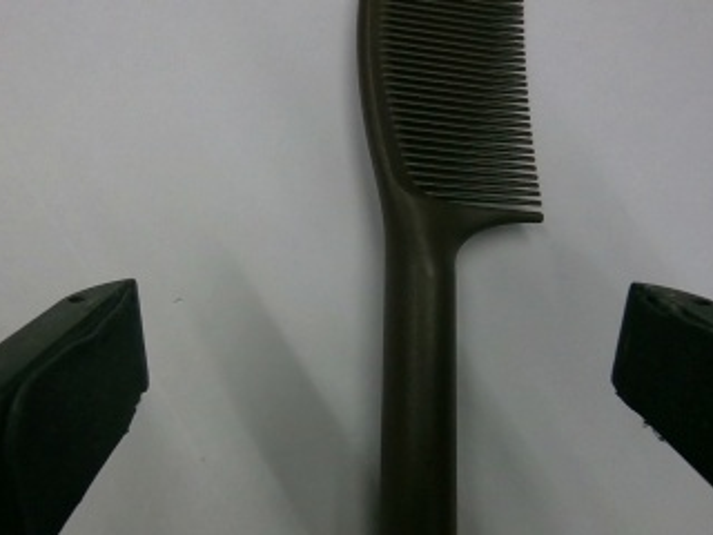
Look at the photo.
Estimate how far from the lens the comb located at [417, 335] is. Use cm.
~12.2 cm.
Find the distance between pixel [237, 277] and the camera. Use cm.
~13.3 cm.
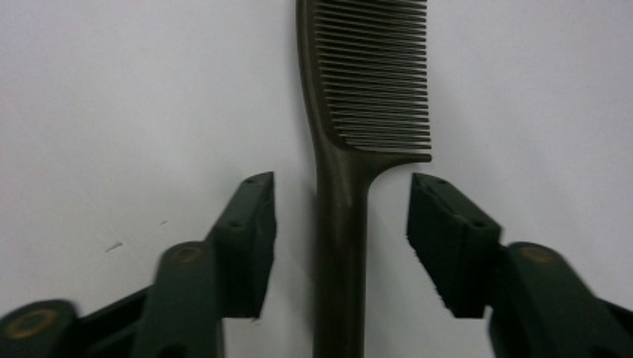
Estimate how far from the lens the dark comb located at [351, 149] is. Use cm.
~10.0 cm.
Find the distance between pixel [154, 161] and the camera. Use cm.
~11.8 cm.
